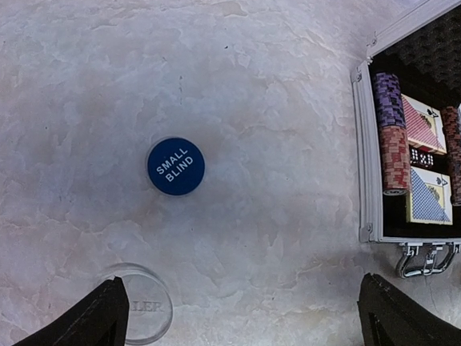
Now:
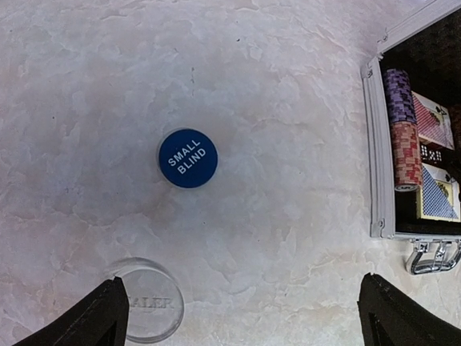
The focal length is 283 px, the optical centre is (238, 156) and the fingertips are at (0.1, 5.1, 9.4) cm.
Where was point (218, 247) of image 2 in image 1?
[206, 253]
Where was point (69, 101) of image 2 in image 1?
[61, 111]
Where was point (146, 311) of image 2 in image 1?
[136, 315]
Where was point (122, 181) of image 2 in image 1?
[112, 189]
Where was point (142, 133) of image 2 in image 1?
[131, 142]
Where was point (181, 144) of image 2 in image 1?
[169, 153]
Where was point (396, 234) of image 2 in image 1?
[384, 238]
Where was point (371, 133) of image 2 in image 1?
[360, 137]
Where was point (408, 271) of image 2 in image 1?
[398, 274]
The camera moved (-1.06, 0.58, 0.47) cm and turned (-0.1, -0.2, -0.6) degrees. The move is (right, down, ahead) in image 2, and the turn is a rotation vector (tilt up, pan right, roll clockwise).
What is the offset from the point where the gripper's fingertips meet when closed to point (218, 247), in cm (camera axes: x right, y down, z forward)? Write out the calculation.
Match in image 1: (206, 253)
Lens distortion: too large to triangulate
Depth by eye ≈ 21.6 cm
Right of the camera ≈ -1.6 cm
Down from the camera ≈ 7.2 cm
Offset = (right, down, depth) - fingertips = (-1.6, 7.2, 21.6) - (0.1, 5.1, 9.4) = (-1.7, 2.1, 12.2) cm
Between the fingers? no
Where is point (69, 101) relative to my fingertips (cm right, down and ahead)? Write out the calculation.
Match in image 1: (61, 111)
Lens distortion: too large to triangulate
Depth by eye ≈ 21.4 cm
Right of the camera ≈ -14.8 cm
Down from the camera ≈ -4.8 cm
Offset = (right, down, depth) - fingertips = (-14.8, -4.8, 21.4) - (0.1, 5.1, 9.4) = (-14.9, -9.9, 12.0) cm
Between the fingers? no
